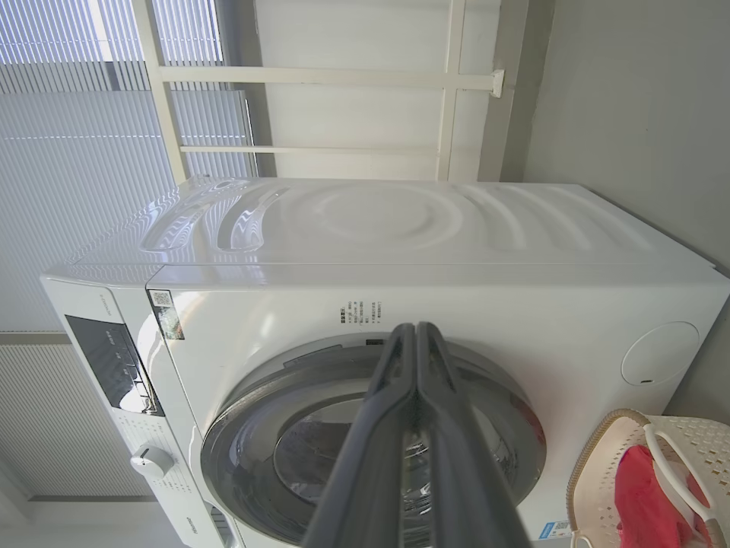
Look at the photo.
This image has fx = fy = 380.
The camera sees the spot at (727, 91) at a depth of 401 millimeters.
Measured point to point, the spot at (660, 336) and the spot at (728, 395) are 127 millimeters apart.
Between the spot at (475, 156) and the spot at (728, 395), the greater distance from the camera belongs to the spot at (475, 156).
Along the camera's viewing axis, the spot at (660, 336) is 394 millimeters out.
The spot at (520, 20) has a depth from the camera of 837 millimeters.
